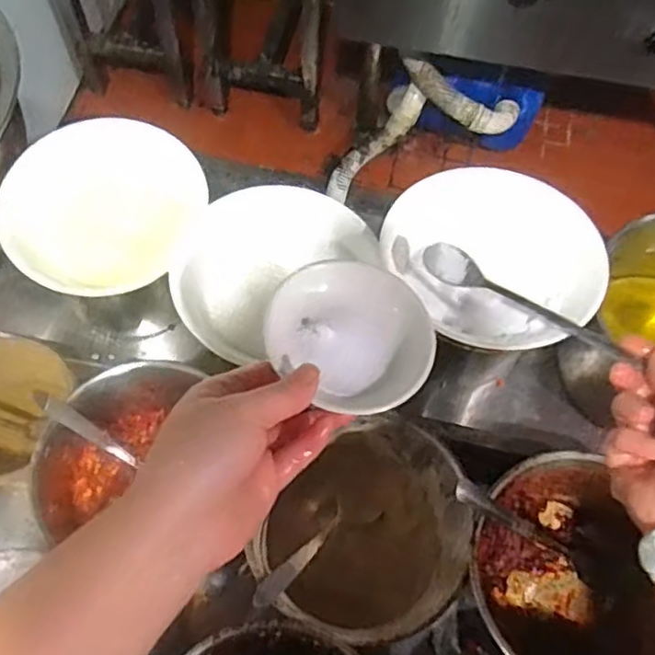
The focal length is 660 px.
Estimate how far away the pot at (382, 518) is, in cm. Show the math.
Endpoints: (437, 439), (310, 628)
Real span: about 15.0 cm
Apparent span = sqrt((437 - 310)^2 + (628 - 439)^2) = 228 px
Depth = focal length * real span / apparent span = 660 * 15.0 / 228 = 43.4 cm
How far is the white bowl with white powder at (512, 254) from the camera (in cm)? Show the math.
Endpoints: (383, 255), (608, 255)
Real span: about 15.9 cm
Apparent span = 608 - 383 = 225 px
Depth = focal length * real span / apparent span = 660 * 15.9 / 225 = 46.6 cm
